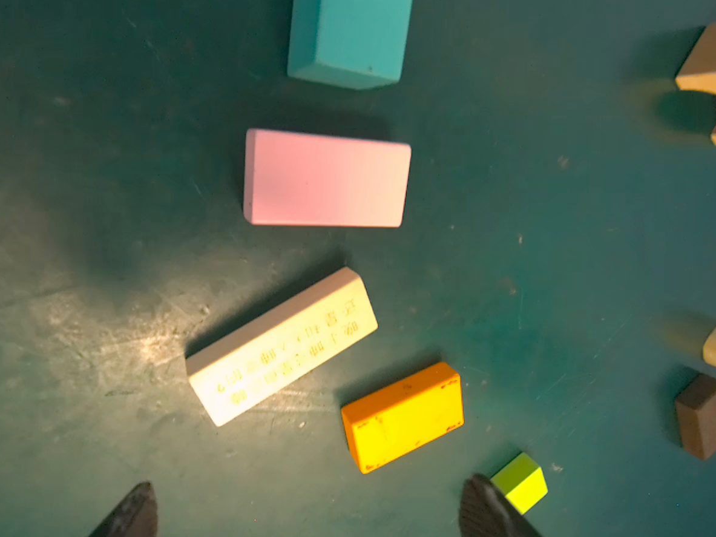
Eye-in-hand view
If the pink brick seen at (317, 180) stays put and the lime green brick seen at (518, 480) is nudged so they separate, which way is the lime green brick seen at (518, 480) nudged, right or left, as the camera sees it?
Right

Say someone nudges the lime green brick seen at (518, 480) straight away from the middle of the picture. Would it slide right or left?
Right

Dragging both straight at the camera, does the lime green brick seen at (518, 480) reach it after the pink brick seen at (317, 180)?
Yes

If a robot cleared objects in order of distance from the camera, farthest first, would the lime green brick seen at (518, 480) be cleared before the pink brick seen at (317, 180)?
Yes

